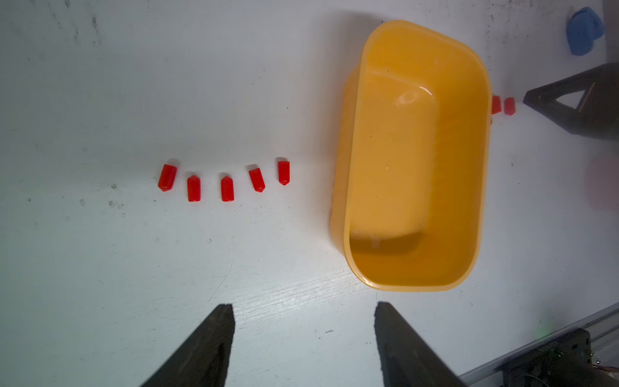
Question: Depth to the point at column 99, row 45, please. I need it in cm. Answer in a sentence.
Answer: The depth of the point at column 99, row 45 is 19.8 centimetres.

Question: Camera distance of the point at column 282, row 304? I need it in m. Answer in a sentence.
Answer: The camera sees the point at column 282, row 304 at a depth of 0.243 metres.

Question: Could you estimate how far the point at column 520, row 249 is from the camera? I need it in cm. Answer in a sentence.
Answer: Measured from the camera, the point at column 520, row 249 is 34.4 centimetres away.

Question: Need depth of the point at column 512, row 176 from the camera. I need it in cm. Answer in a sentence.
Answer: Relative to the camera, the point at column 512, row 176 sits at a depth of 33.9 centimetres.

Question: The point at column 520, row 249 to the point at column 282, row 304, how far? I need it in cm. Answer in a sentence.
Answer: Taking depth into account, the point at column 520, row 249 and the point at column 282, row 304 are 38.3 centimetres apart.

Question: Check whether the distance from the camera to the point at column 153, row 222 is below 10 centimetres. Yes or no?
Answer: No

